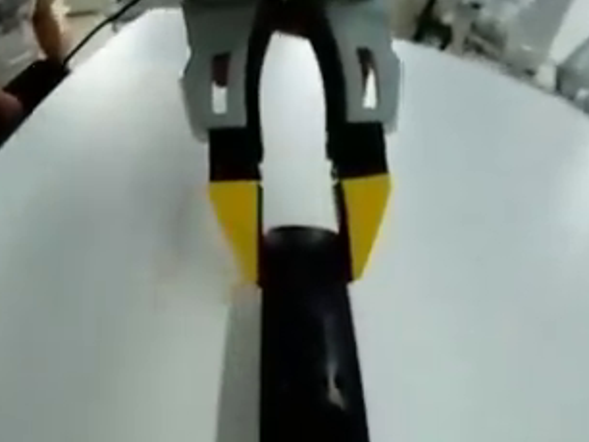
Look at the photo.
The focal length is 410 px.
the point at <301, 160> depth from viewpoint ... 30.0 cm
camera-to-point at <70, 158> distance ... 26.8 cm
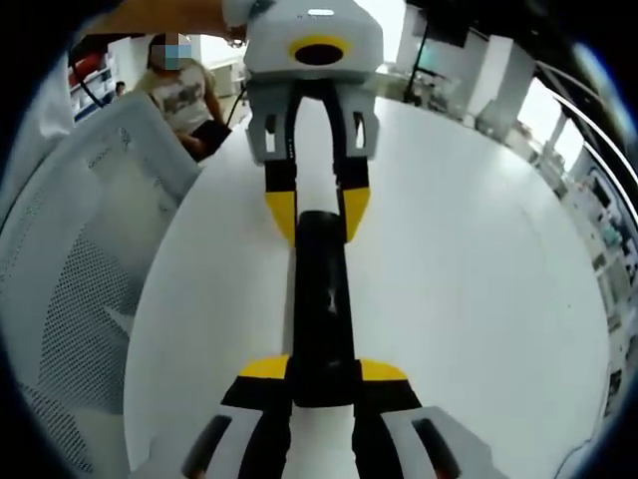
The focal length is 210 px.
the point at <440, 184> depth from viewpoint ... 24.8 cm
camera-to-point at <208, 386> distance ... 10.6 cm
